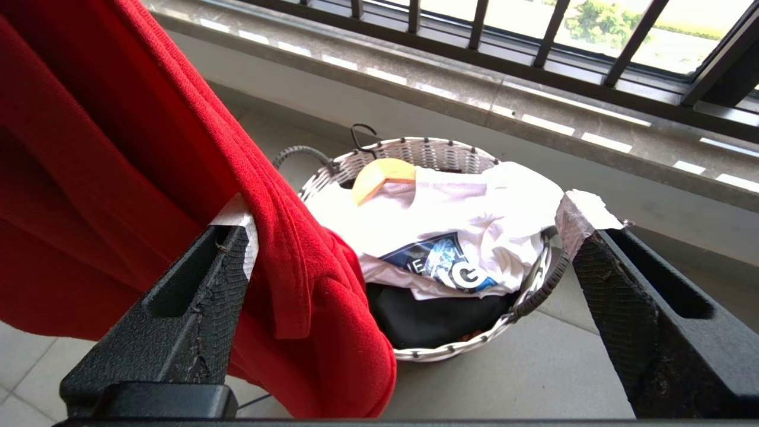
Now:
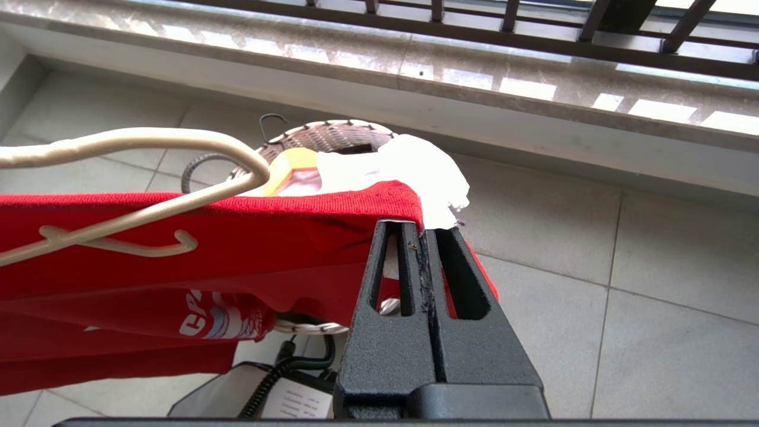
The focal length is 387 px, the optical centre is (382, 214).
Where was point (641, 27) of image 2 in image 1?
[738, 104]
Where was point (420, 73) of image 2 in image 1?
[511, 113]
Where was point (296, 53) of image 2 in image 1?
[383, 76]
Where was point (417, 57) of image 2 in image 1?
[509, 98]
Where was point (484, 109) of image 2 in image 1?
[568, 159]
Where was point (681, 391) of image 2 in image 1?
out of view
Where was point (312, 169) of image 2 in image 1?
[408, 181]
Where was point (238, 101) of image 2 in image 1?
[297, 118]
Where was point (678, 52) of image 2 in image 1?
out of view
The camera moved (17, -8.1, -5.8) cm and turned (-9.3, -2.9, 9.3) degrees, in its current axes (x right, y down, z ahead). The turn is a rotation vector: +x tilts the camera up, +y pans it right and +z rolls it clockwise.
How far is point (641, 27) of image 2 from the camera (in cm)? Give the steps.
Match in image 1: (738, 104)
Lens distortion: small
With the camera's turn undone = (738, 104) rotated by (9.3, 2.9, -9.3) degrees = (775, -43)
Parallax in x = 775 - 641 = 134 px
Pixels from centre = 775 - 382 = 393 px
Depth = (focal length · move right - pixels from centre · move ahead) / parallax = (387 · 17 - 393 · (-5.8)) / 134 = (6579 - (-2279.4)) / 134 = 8858.4 / 134 = 66.1 cm
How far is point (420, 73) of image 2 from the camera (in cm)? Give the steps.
Match in image 1: (511, 113)
Lens distortion: small
With the camera's turn undone = (511, 113) rotated by (9.3, 2.9, -9.3) degrees = (517, 17)
Parallax in x = 517 - 420 = 97 px
Pixels from centre = 517 - 382 = 135 px
Depth = (focal length · move right - pixels from centre · move ahead) / parallax = (387 · 17 - 135 · (-5.8)) / 97 = (6579 - (-783)) / 97 = 7362 / 97 = 75.9 cm
